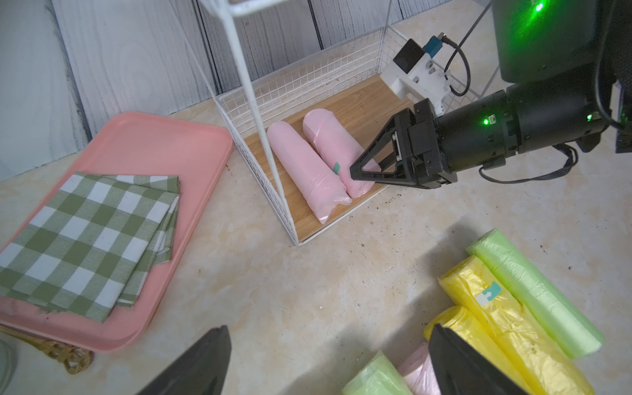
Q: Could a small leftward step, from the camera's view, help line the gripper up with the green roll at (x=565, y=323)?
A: no
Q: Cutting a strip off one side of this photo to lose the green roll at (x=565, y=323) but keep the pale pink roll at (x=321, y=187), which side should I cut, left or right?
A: right
